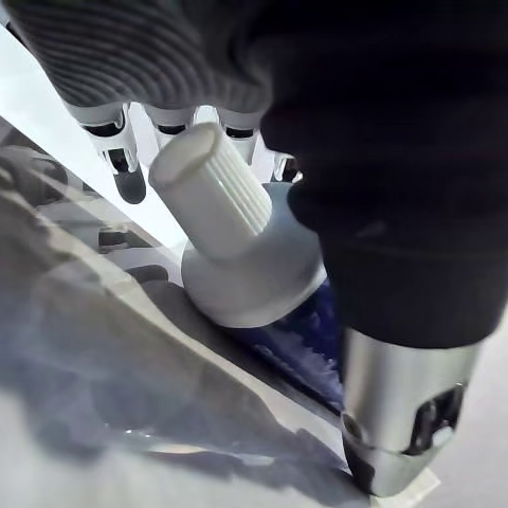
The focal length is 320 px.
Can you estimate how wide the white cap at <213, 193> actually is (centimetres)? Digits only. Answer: 2.7
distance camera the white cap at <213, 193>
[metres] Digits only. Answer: 0.087
